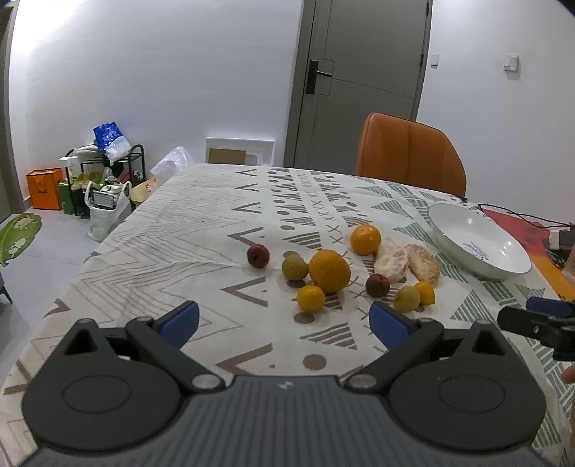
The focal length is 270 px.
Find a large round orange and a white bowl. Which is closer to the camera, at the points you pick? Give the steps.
Large round orange: at (366, 237), depth ≈ 31.3 cm
White bowl: at (472, 240), depth ≈ 39.5 cm
Compare the depths: 31.3 < 39.5
Closer to the camera: large round orange
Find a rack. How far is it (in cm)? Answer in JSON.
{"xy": [134, 155], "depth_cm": 154.4}
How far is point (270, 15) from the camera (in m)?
1.22
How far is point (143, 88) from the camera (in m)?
1.40
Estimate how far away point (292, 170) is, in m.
0.57
